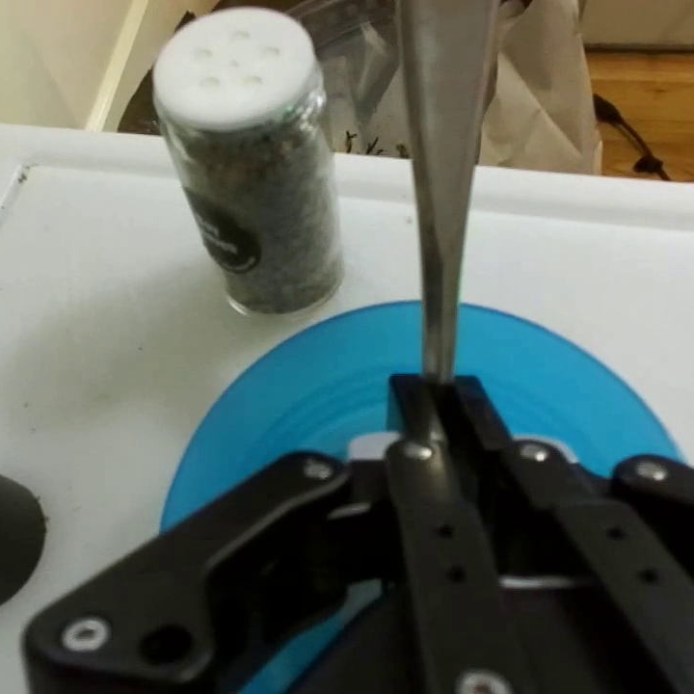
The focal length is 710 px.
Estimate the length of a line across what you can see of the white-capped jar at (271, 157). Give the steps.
Physical size ~ 3.9 cm
Opposite edges: (180, 179), (327, 144)
Apparent size = sqrt((327 - 180)**2 + (179 - 144)**2) = 151 px
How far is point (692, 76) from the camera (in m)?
1.50
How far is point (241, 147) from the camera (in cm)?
16.6
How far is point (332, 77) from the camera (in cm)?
55.3
